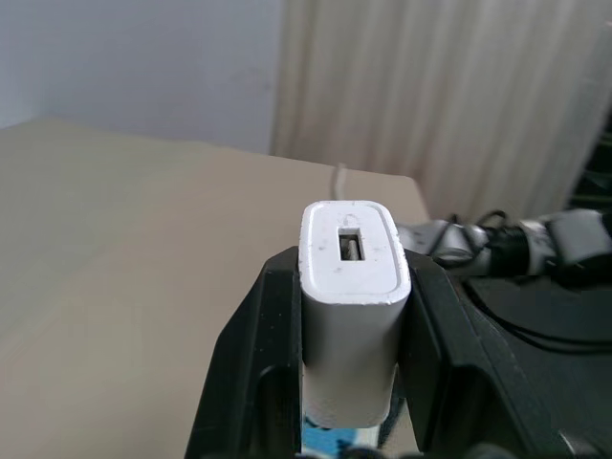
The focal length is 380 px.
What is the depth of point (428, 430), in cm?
6.6
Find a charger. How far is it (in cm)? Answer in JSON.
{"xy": [350, 316], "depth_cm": 7.1}
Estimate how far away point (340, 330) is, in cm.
7.4
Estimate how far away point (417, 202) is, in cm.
67.9
